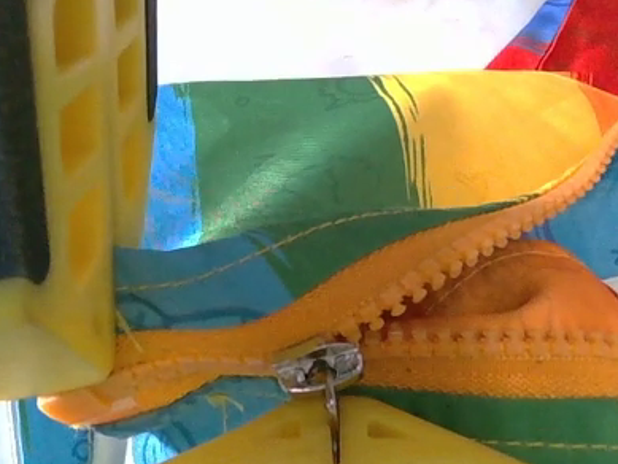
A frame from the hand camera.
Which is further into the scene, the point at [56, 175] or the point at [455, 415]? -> The point at [455, 415]
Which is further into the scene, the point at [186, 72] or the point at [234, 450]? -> The point at [186, 72]
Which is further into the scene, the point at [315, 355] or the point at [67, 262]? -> The point at [315, 355]
